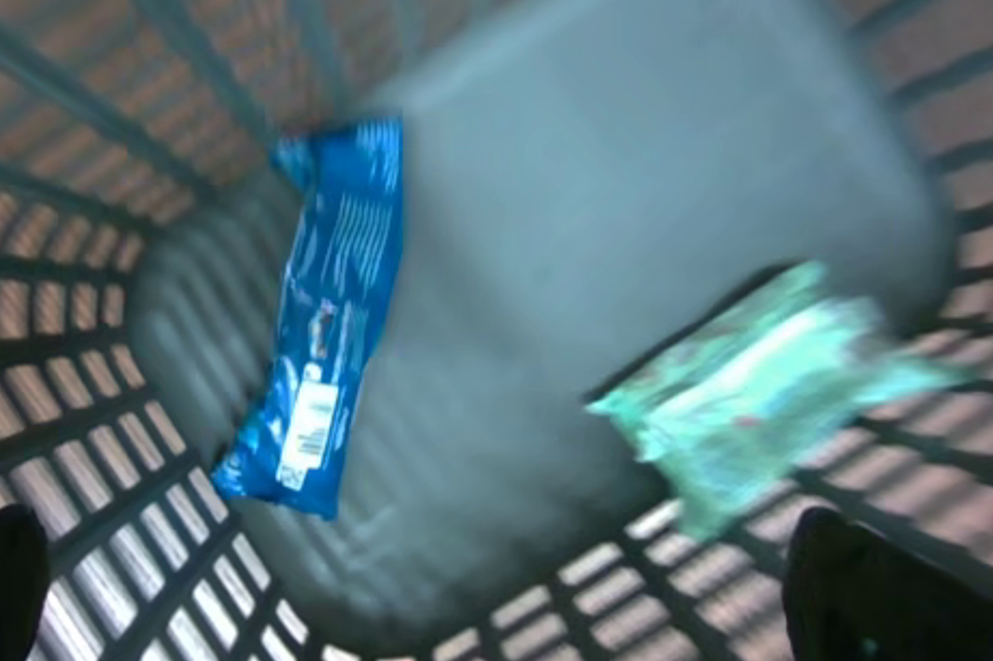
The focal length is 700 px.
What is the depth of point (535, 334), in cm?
33.7
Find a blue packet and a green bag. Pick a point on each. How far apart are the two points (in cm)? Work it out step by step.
Blue packet: pixel (281, 468), depth ≈ 31.0 cm
Green bag: pixel (726, 412), depth ≈ 29.6 cm
Gap in the image plane ≈ 19.3 cm
Depth gap = 31.0 − 29.6 = 1.4 cm
Straight-line distance = √(gap in the image plane² + depth gap²) = √(19.3² + 1.4²) = 19.4 cm
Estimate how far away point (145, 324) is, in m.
0.331
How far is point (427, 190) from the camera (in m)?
0.340
